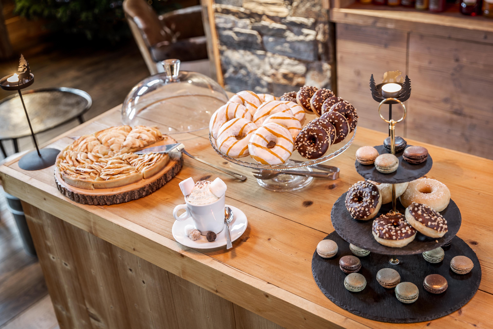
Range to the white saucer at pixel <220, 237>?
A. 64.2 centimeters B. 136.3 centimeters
B
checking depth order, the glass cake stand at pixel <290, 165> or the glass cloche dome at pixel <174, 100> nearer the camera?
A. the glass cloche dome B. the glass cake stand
B
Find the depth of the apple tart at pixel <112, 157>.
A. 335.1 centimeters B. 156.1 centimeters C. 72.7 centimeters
B
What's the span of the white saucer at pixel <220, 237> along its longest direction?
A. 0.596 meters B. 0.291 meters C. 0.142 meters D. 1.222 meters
C
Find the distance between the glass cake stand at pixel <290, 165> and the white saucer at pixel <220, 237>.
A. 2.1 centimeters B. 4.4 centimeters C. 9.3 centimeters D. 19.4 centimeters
D
